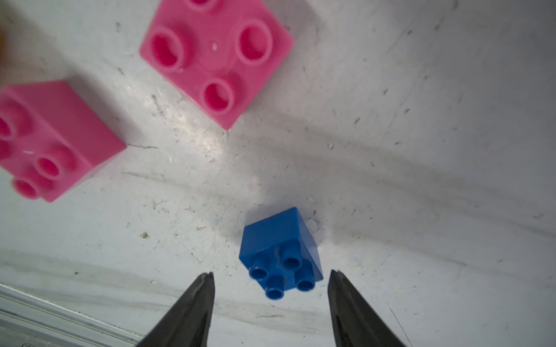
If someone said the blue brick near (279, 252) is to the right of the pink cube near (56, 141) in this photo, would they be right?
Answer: yes
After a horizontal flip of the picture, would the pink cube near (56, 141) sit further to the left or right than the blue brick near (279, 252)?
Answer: right
